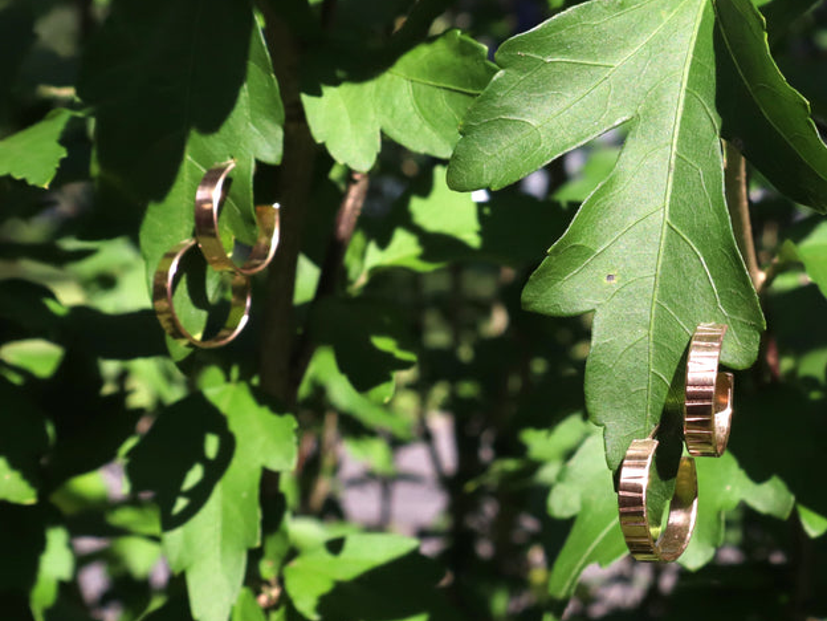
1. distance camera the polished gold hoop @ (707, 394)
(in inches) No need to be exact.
10in
